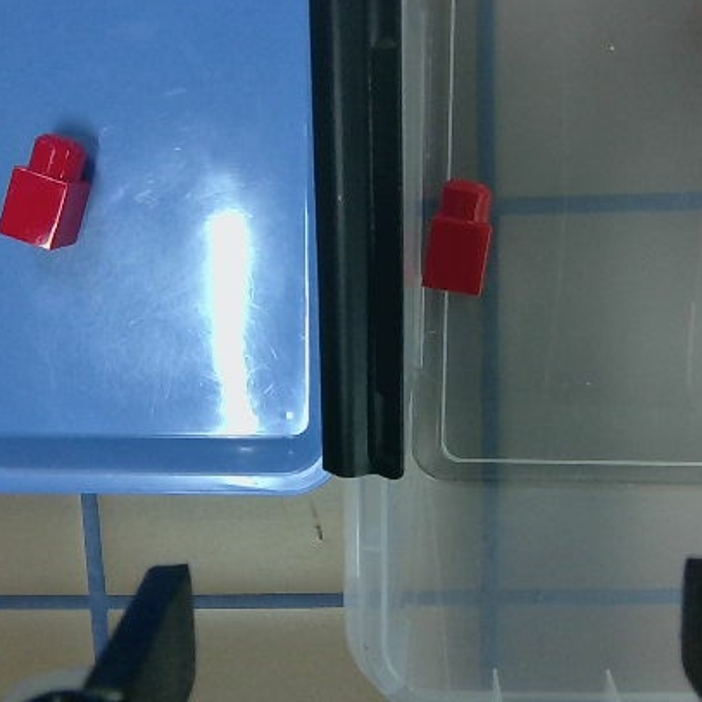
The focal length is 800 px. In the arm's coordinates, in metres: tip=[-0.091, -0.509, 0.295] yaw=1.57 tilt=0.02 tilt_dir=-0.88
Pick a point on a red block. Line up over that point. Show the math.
Red block: pixel (459, 237)
Where the gripper would land: (414, 414)
Error right in the picture ~ 0.028 m
Error up in the picture ~ 0.052 m
Picture right, in the arm's axes = (cos(yaw), sin(yaw)) = (cos(1.57), sin(1.57)) = (0.001, 1.000)
Picture up, in the arm's axes = (-sin(yaw), cos(yaw)) = (-1.000, 0.001)
Move = error right * picture right + error up * picture up = 0.028 * (0.001, 1.000) + 0.052 * (-1.000, 0.001) = (-0.052, 0.028) m
New position = tip + move = (-0.091, -0.509) + (-0.052, 0.028) = (-0.143, -0.481) m
Distance to move = sqrt((-0.052)**2 + 0.028**2) = 0.059 m
Lined up before the move (within 0.02 m)? 0.059 >= 0.02, so no
